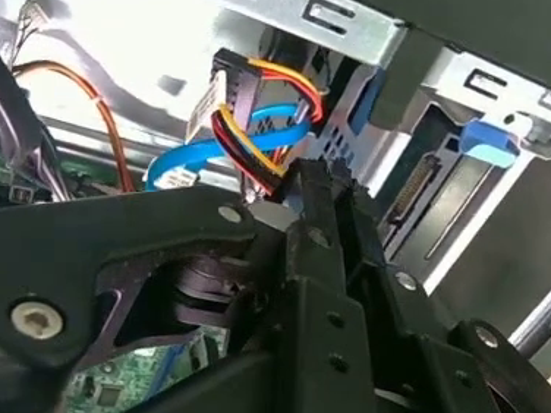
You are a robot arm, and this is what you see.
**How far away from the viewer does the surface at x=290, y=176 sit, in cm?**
15.4

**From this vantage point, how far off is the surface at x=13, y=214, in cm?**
8.3

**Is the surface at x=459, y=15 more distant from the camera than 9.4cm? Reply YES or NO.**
YES

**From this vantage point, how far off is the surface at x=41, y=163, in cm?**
22.9

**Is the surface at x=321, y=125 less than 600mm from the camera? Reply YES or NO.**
YES

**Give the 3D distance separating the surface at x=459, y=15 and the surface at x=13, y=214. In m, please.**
0.103

